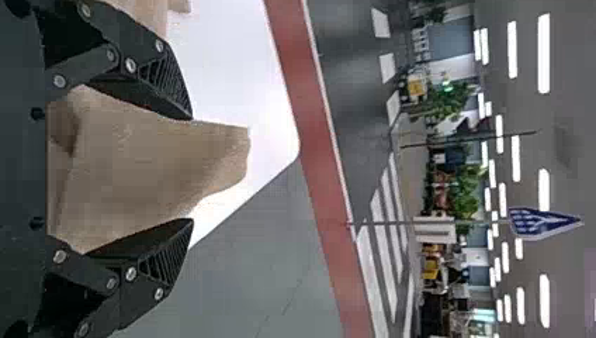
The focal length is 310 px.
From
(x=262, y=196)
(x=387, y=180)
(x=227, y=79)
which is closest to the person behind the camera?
(x=227, y=79)

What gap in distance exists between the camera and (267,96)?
0.544 m

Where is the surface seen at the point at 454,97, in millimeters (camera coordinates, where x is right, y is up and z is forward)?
(4193, 1920, 8366)

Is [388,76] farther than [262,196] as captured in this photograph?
Yes

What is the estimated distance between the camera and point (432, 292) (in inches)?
311.38

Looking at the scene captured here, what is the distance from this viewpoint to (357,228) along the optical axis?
3740mm

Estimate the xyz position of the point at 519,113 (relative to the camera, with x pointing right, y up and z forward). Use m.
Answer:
(5.151, 1.287, 7.185)

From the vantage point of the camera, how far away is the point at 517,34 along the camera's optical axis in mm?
6576

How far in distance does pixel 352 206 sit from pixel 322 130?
43.07 inches

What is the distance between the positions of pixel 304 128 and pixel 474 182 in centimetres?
1166.0

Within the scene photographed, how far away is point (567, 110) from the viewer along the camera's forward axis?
4399mm

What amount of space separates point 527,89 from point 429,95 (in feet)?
8.590

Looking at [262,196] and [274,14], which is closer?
[262,196]

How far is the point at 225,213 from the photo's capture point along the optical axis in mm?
419

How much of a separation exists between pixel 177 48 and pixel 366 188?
4137 mm

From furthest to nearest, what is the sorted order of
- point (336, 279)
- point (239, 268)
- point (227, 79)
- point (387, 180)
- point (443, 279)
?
point (443, 279) → point (387, 180) → point (336, 279) → point (239, 268) → point (227, 79)

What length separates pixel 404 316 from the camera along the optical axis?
581.9 centimetres

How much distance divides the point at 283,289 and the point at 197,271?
0.902 m

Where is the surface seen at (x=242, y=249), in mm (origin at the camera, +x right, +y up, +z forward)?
(-363, -496, 1839)

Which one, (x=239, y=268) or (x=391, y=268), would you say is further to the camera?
(x=391, y=268)

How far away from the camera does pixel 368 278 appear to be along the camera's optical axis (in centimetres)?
403.5

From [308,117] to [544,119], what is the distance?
4.979 meters

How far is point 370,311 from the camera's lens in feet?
12.899
